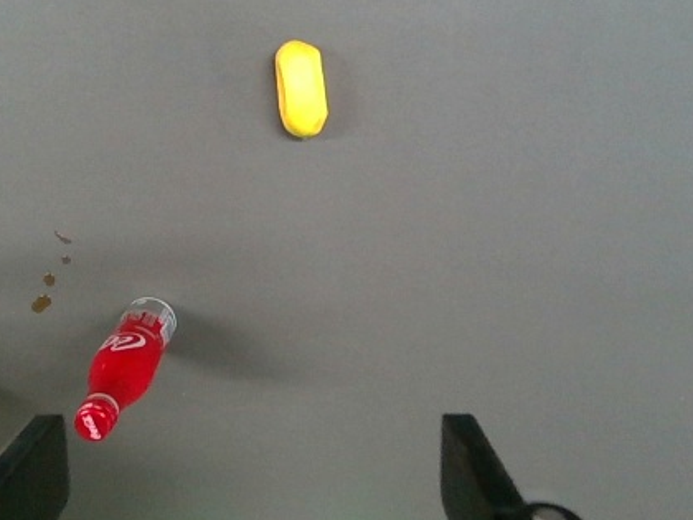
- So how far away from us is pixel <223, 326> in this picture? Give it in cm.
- 63.9 cm
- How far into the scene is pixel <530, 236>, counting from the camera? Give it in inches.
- 25.2 in
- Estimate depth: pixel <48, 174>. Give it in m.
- 0.575 m
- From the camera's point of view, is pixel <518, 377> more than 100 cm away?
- no
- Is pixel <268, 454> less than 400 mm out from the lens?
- no
